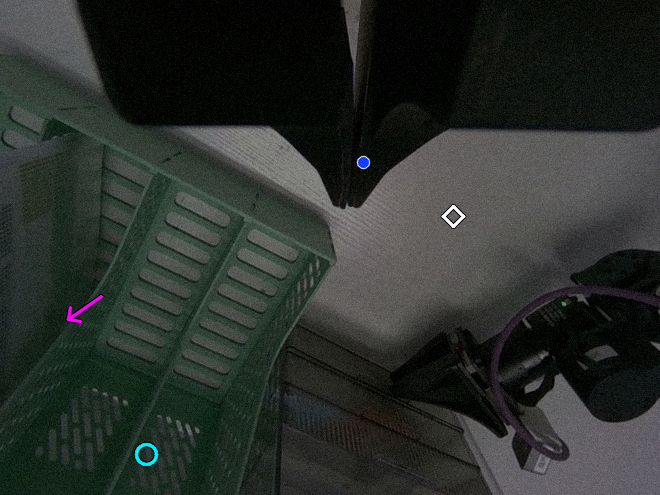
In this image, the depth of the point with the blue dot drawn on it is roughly 100 millimetres.
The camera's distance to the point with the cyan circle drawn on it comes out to 385 millimetres.
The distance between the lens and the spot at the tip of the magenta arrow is 354 millimetres.
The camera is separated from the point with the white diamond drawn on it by 434 millimetres.
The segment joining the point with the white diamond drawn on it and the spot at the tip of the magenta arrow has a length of 385 millimetres.
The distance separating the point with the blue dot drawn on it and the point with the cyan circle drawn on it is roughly 407 millimetres.
